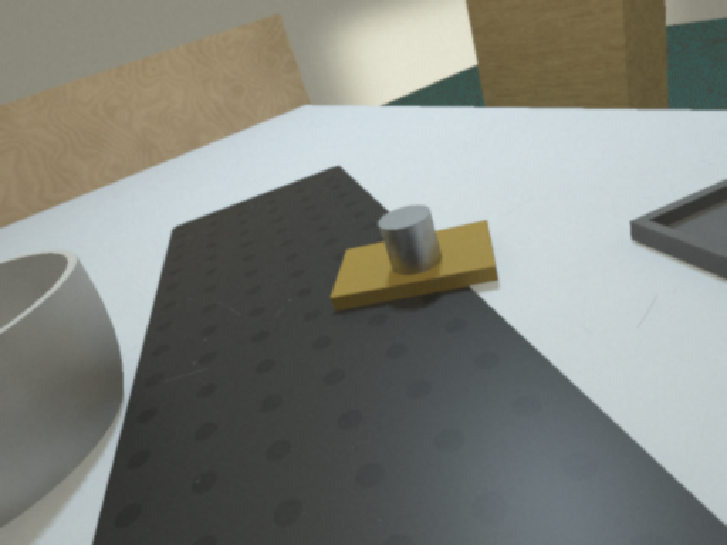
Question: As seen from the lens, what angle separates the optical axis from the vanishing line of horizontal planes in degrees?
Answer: 27

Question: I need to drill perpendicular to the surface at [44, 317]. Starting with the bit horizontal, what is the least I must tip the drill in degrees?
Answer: 0

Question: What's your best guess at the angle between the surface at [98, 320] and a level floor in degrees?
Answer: 86

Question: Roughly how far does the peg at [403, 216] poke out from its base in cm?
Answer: 3.0

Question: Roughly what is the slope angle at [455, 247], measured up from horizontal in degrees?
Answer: 0

